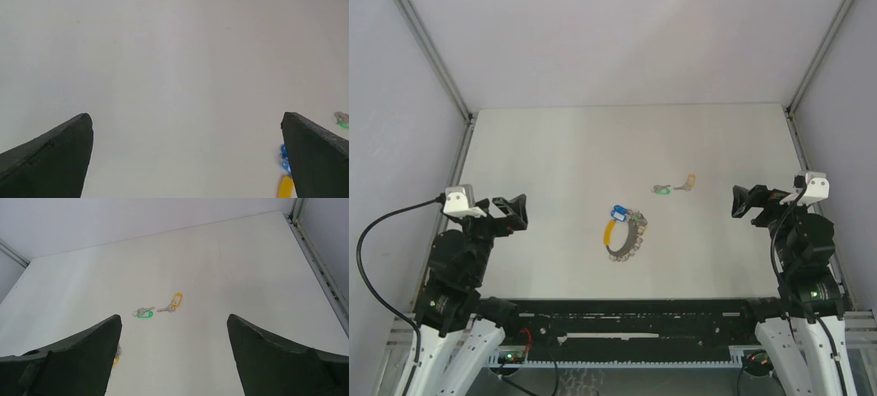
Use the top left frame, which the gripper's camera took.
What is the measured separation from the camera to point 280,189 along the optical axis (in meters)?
0.45

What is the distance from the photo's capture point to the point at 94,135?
441mm

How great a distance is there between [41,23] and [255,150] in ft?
1.28

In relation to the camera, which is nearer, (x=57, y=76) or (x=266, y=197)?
(x=266, y=197)

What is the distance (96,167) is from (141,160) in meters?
0.06

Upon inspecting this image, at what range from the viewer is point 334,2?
2.478 ft

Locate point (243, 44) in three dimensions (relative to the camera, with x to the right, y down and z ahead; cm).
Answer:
(12.9, -10.3, 60.3)

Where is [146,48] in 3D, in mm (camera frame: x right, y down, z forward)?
(-46, -84, 545)

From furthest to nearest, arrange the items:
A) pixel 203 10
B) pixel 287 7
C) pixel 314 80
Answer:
1. pixel 287 7
2. pixel 203 10
3. pixel 314 80

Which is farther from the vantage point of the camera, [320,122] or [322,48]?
[322,48]

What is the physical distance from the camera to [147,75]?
0.51 metres

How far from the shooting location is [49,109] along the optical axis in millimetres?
447

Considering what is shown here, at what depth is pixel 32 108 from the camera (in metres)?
0.44

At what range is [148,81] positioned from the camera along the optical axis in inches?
19.97

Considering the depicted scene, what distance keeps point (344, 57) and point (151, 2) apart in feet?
1.34

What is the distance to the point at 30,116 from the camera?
1.433ft

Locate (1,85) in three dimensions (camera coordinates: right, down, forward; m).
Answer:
(-0.235, -0.020, 0.452)

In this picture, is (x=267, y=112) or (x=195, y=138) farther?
(x=267, y=112)

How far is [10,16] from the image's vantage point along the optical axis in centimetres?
52.0

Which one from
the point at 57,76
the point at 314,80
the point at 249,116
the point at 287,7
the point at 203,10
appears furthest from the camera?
the point at 287,7

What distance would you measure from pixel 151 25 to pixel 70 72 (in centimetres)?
17.0

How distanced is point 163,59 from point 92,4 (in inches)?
6.59

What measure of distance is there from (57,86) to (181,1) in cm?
29.5
